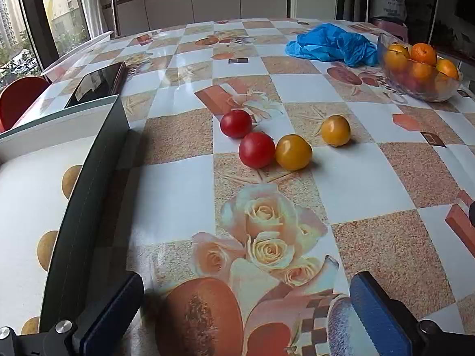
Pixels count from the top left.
**If a wiper moved leftward across the whole photo, which would it pass later, the orange located at (335, 128) or the small red tomato located at (256, 146)?
(A) the orange
(B) the small red tomato**
(B) the small red tomato

**Looking from the camera, where would a wedge on the small red tomato located at (256, 146) stop it from drifting sideways into the orange located at (335, 128), right or left?
(A) left
(B) right**
(B) right

